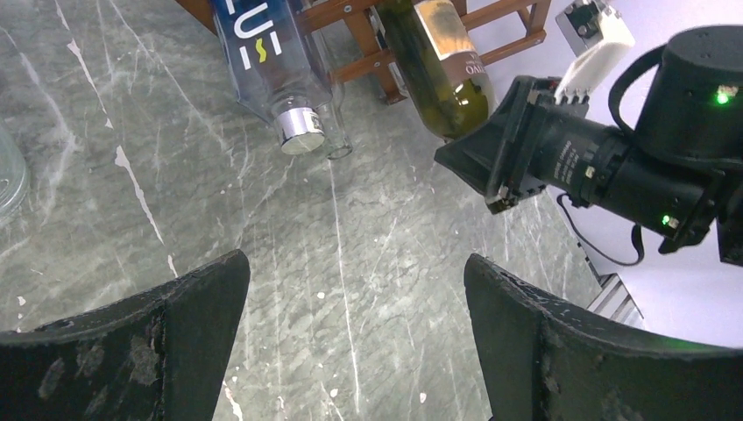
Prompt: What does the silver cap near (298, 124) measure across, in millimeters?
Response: It's about 31 mm across.

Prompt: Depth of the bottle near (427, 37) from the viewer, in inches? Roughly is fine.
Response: 14 in or so.

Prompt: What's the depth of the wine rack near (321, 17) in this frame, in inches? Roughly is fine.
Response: Roughly 13 in from the viewpoint.

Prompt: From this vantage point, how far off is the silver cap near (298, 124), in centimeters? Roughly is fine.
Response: The silver cap near (298, 124) sits about 27 cm away.

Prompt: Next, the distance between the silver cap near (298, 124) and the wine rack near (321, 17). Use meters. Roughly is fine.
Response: Somewhere around 0.13 m.

